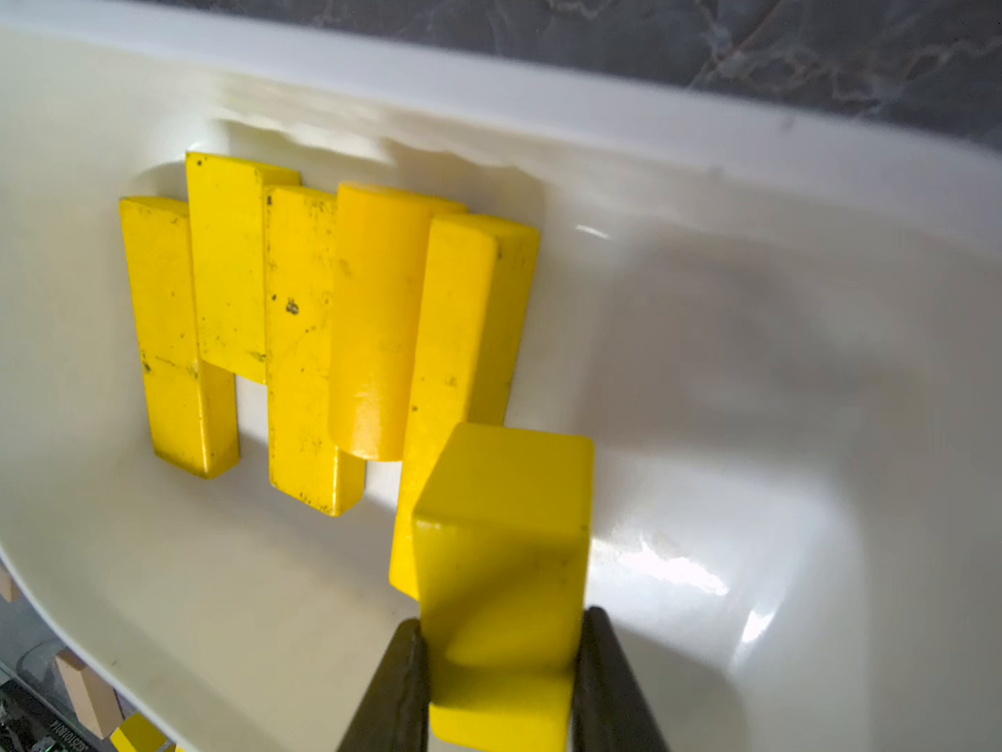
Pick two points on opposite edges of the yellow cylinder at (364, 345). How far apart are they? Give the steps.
Actual size ≈ 6.1 cm
Edges: (338, 446), (404, 191)
Apparent size = √((404 − 338)² + (446 − 191)²) = 263 px
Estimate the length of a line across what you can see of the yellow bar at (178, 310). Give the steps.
Actual size ≈ 9.0 cm
Edges: (162, 198), (202, 477)
Apparent size = √((202 − 162)² + (477 − 198)²) = 282 px
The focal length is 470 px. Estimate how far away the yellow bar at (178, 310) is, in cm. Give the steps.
Distance = focal length × actual size / apparent size = 470 × 9.0 / 282 = 15.0 cm
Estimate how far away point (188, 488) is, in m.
0.19
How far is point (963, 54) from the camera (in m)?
0.08
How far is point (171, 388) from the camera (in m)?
0.17
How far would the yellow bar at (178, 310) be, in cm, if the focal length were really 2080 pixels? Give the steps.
Distance = focal length × actual size / apparent size = 2080 × 9.0 / 282 = 66.4 cm
